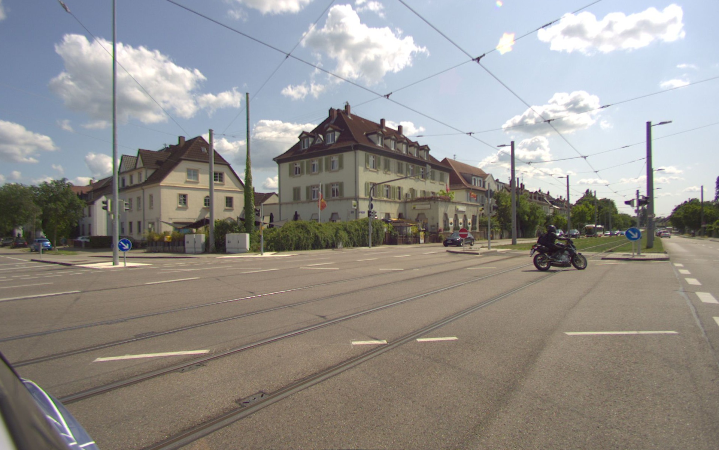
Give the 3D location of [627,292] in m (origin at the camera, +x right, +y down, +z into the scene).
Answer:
(5.46, 1.34, 7.48)

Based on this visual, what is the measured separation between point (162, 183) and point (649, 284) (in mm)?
44117

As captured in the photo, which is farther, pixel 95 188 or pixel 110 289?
pixel 95 188

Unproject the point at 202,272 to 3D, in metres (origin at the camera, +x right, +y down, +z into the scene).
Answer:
(-5.01, 1.55, 12.35)

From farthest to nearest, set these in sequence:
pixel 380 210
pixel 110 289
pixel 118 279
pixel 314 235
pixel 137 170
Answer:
pixel 137 170, pixel 380 210, pixel 314 235, pixel 118 279, pixel 110 289

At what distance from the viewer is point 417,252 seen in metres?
19.7

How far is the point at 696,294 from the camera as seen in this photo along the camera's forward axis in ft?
23.7

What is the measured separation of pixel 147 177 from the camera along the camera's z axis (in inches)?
1804

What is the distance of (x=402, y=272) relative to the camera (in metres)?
11.7

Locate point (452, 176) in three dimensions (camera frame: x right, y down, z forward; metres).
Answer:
(16.70, -7.79, 63.47)

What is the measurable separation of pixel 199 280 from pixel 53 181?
137ft

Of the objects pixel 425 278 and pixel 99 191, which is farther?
pixel 99 191

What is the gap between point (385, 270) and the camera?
12.3 meters

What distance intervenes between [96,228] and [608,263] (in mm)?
70312

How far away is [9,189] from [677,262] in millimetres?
85208

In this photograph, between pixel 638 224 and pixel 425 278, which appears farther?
pixel 638 224

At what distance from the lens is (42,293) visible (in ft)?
27.3

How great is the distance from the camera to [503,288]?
8.55 metres

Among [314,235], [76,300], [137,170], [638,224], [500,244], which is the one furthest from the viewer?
[137,170]

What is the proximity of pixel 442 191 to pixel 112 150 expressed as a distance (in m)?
36.1

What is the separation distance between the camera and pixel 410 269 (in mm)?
12649

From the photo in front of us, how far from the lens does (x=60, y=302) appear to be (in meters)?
7.42

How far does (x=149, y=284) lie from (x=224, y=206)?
3963cm
